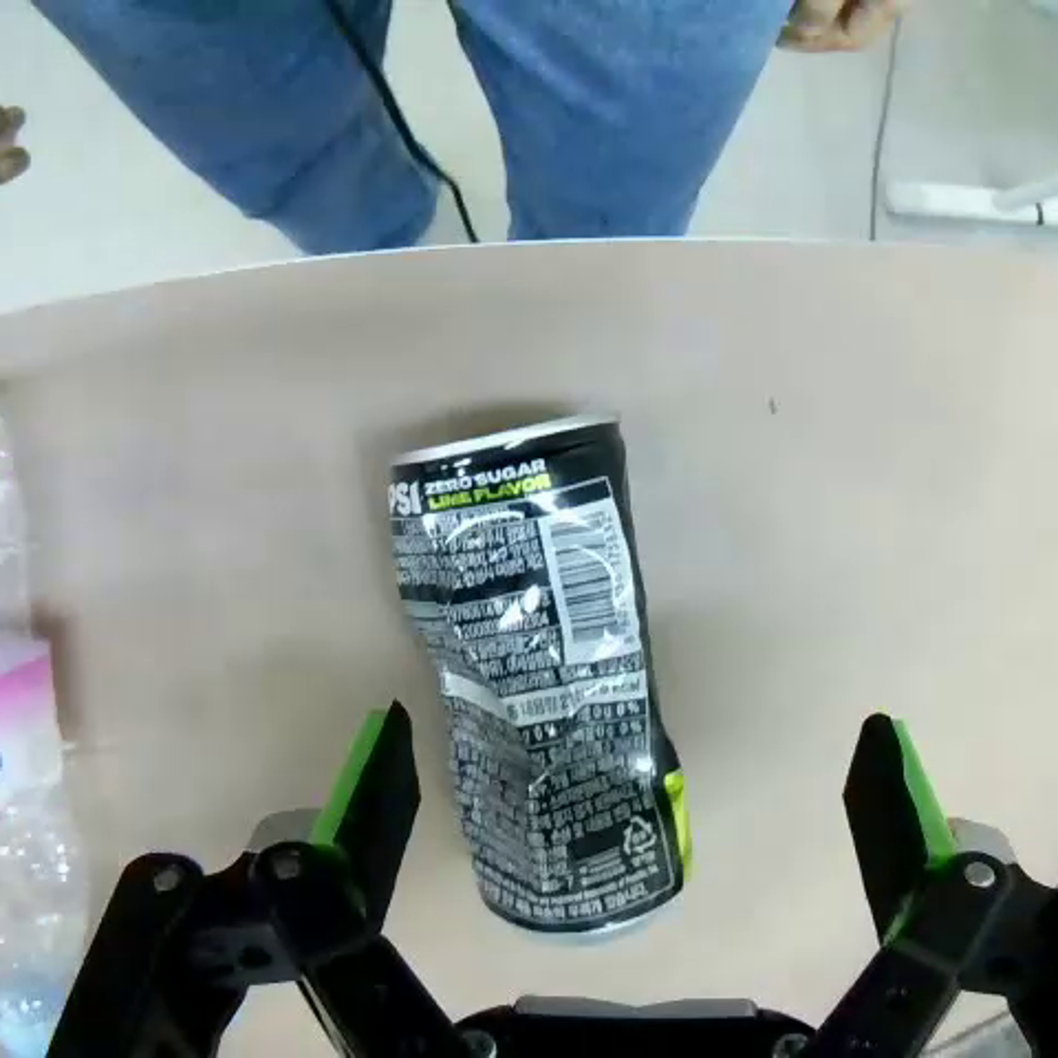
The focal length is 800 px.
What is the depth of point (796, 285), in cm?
21.0
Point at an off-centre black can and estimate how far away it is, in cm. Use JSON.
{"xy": [527, 660], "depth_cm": 15.6}
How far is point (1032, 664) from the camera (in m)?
0.239
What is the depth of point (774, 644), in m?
0.217
